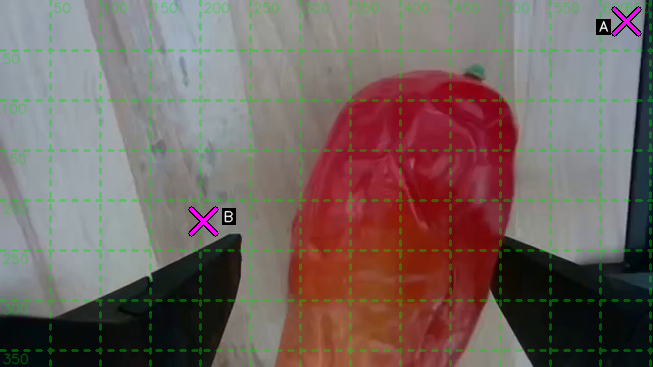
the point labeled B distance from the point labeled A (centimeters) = 17
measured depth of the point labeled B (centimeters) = 13
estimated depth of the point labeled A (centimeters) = 11
